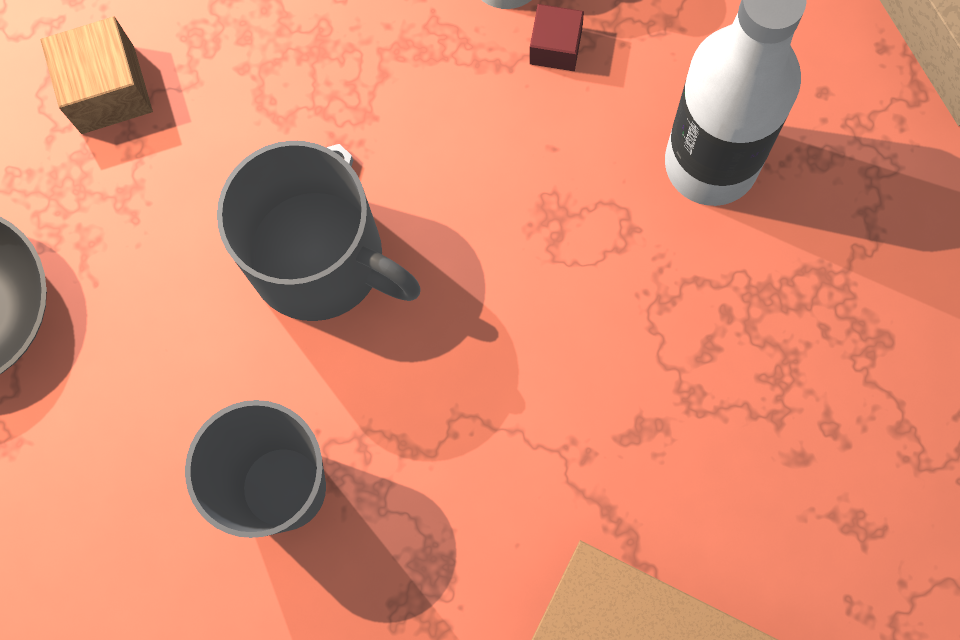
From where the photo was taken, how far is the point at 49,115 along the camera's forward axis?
0.929 metres

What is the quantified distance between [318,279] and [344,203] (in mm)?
113

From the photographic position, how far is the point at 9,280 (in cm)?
90.0

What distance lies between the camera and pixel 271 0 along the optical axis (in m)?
0.942

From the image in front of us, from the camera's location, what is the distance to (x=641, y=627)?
80.6 cm

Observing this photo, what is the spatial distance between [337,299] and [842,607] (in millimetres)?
350

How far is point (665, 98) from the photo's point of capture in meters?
0.919

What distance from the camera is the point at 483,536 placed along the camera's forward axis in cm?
86.0

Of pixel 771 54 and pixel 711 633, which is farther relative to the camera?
pixel 711 633

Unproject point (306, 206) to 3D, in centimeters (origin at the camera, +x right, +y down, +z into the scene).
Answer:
(-10.9, -7.2, 90.6)

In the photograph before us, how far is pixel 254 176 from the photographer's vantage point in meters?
0.844

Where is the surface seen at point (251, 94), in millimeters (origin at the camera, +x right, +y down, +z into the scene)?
(-148, -146, 928)

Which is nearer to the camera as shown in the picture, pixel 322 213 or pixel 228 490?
pixel 228 490

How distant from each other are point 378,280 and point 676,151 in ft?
0.641

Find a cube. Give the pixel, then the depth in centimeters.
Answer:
(96,75), 88.2 centimeters

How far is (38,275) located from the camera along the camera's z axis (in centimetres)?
88.0

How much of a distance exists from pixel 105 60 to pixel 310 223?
160 mm

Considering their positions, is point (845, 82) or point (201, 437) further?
point (845, 82)

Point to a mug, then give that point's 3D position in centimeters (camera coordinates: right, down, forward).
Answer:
(306,232), at (-10.9, -5.5, 90.2)
